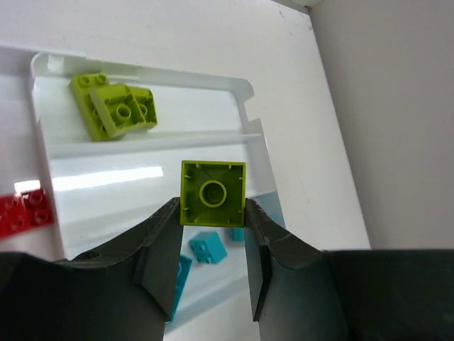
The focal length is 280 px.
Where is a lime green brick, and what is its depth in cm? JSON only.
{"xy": [142, 95], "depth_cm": 29.0}
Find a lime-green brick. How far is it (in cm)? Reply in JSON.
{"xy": [213, 185], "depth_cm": 14.1}
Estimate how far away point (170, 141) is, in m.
0.313
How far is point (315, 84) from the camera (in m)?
0.575
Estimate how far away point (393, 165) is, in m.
0.574
